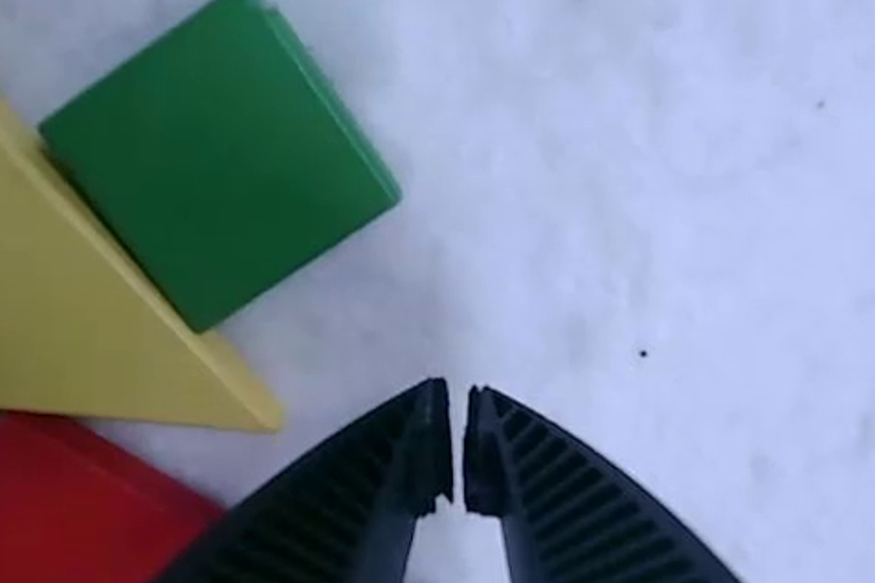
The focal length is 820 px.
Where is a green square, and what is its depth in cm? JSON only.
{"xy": [221, 154], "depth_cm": 11.3}
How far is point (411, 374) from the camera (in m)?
0.131
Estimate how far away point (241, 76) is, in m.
0.111
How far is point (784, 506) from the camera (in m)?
0.140
